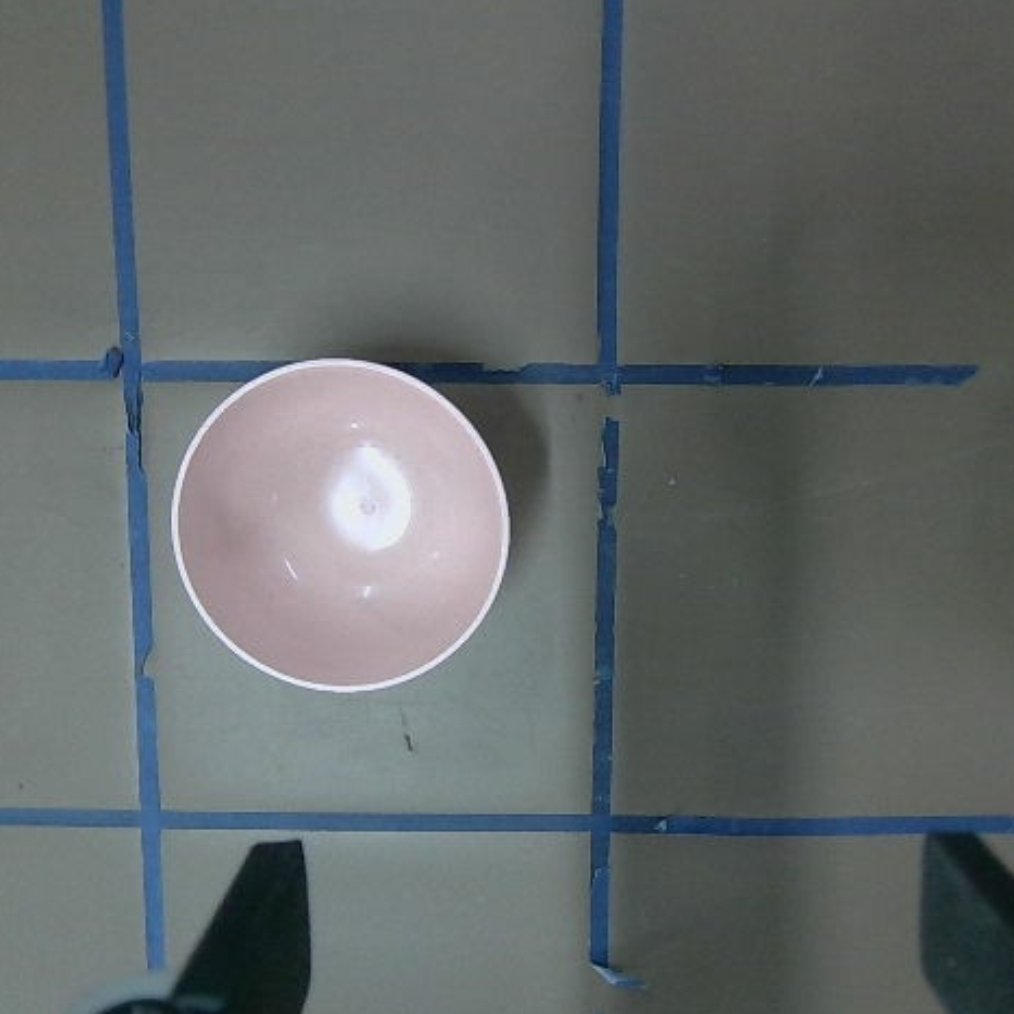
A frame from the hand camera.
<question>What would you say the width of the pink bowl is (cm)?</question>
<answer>Roughly 15.3 cm</answer>
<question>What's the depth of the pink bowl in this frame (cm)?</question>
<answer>Roughly 50.8 cm</answer>
